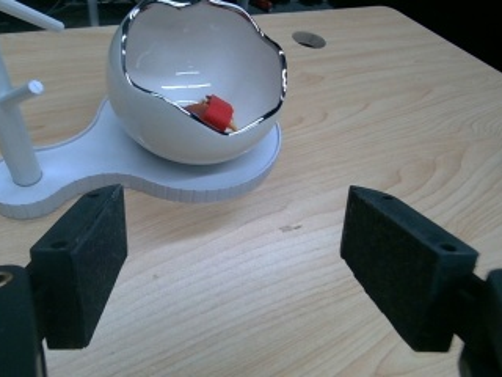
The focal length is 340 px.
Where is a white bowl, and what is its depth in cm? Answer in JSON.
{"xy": [192, 49], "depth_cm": 29.2}
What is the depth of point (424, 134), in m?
0.37
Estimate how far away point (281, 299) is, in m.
0.23
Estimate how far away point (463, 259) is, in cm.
6.5
